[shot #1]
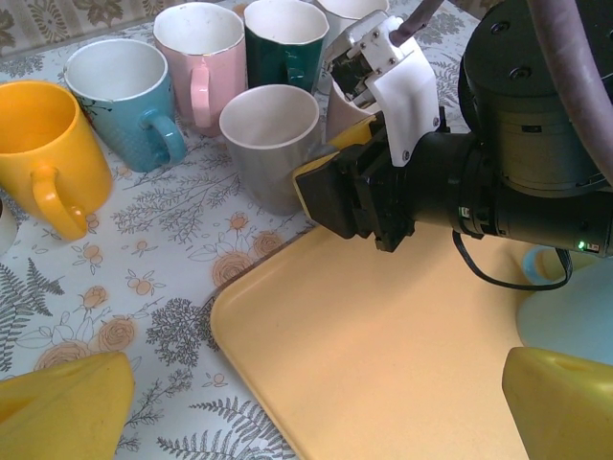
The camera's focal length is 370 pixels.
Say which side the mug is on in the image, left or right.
left
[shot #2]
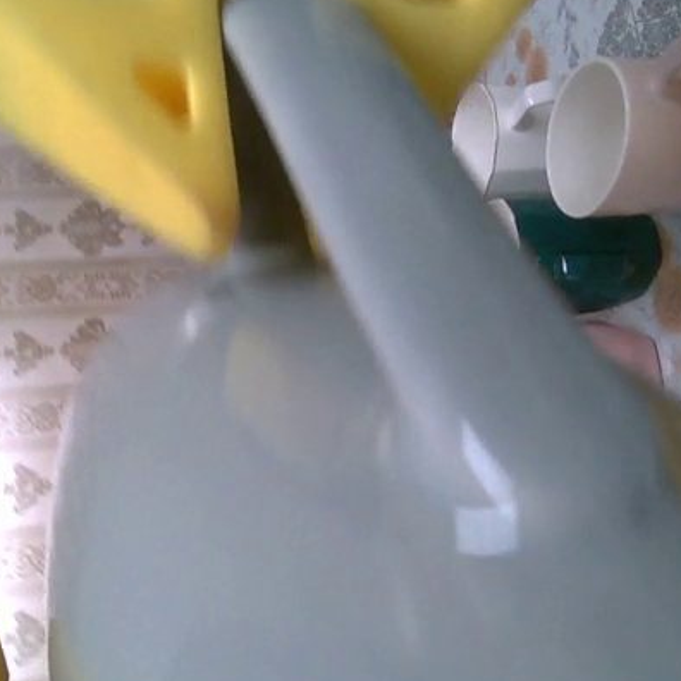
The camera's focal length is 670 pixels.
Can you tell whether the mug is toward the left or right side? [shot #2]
right
